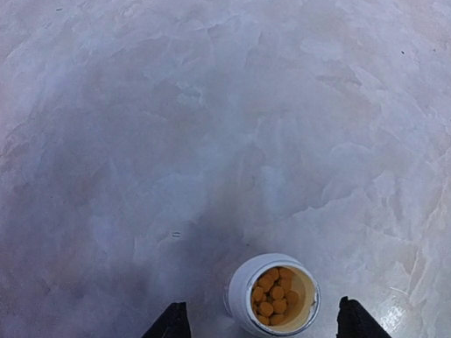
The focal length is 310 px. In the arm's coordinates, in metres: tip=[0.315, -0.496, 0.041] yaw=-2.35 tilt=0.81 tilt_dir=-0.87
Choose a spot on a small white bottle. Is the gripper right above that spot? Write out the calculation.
Small white bottle: pixel (272, 296)
Spot straight below the gripper: (264, 316)
Offset right in the image: about 0.001 m
Offset up in the image: about 0.008 m
Image right, in the arm's axes = (cos(yaw), sin(yaw)) = (cos(-2.35), sin(-2.35)) = (-0.703, -0.711)
Image up, in the arm's axes = (-sin(yaw), cos(yaw)) = (0.711, -0.703)
Move = offset right * image right + offset up * image up = 0.001 * (-0.703, -0.711) + 0.008 * (0.711, -0.703) = (0.005, -0.006) m
Target = tip + move = (0.315, -0.496) + (0.005, -0.006) = (0.320, -0.502) m
Distance to move = sqrt(0.005^2 + (-0.006)^2) = 0.008 m
Lined up (within 0.02 m)? 0.008 < 0.02, so yes
